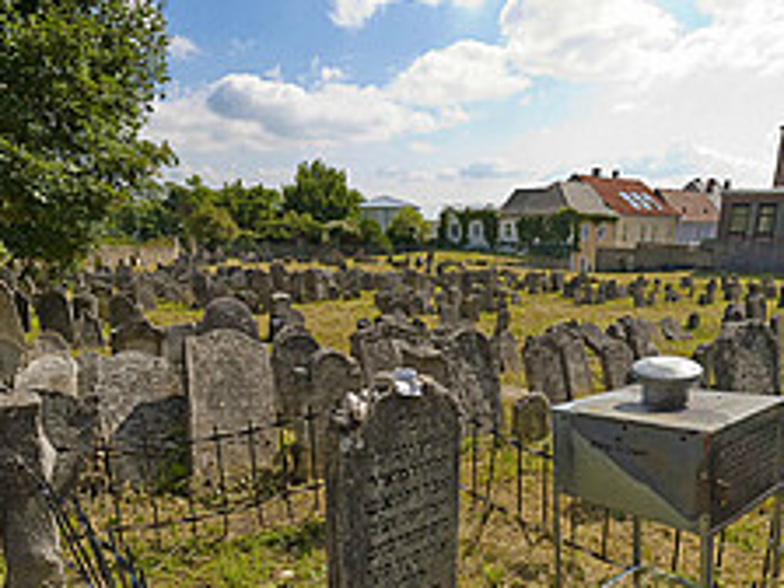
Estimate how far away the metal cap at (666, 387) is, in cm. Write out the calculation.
Opposite edges: (629, 374), (702, 374)
Actual span ≈ 30.1 cm
Span in pixels = 702 - 629 = 73 px
Focal length ≈ 620 px
Distance from the camera = focal length · actual span / span in pixels = 620 · 30.1 / 73 = 255.6 cm
